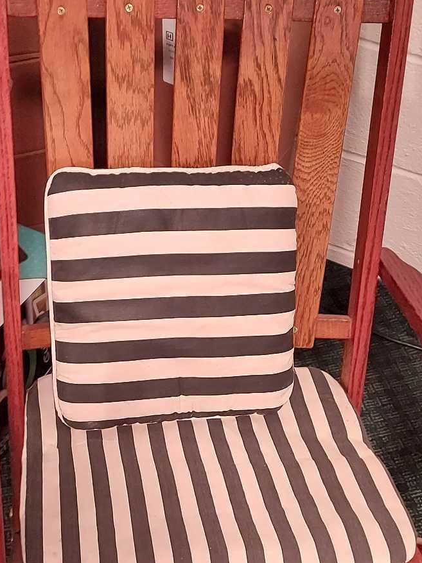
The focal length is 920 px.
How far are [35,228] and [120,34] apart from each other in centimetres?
74

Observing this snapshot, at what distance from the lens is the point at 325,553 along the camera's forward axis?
1031 millimetres

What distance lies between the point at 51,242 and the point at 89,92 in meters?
0.19

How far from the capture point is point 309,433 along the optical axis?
1.22 metres

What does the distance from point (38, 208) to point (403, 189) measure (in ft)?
2.29

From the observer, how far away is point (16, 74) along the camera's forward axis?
5.16ft

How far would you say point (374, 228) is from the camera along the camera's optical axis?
1234 millimetres

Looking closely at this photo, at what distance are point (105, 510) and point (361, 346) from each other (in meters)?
0.45

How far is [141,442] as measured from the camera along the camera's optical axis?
118 cm

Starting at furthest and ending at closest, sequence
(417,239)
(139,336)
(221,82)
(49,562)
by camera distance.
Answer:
1. (417,239)
2. (221,82)
3. (139,336)
4. (49,562)

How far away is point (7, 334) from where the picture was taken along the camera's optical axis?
1.19m

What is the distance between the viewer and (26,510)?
1055 mm

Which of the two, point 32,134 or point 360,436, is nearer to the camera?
point 360,436

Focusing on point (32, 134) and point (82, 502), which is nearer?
point (82, 502)

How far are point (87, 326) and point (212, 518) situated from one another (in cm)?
28

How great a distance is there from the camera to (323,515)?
1.08 m

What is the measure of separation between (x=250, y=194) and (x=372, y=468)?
0.38m

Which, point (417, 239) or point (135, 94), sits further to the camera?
point (417, 239)

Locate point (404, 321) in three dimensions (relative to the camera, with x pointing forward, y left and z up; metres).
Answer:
(2.01, -0.42, -0.09)

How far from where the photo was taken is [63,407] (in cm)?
117

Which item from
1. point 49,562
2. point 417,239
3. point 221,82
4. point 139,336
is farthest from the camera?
point 417,239

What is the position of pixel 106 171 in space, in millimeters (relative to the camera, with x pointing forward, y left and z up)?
(1168, 131, 135)

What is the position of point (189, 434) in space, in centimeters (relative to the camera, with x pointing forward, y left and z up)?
(120, 3, -20)
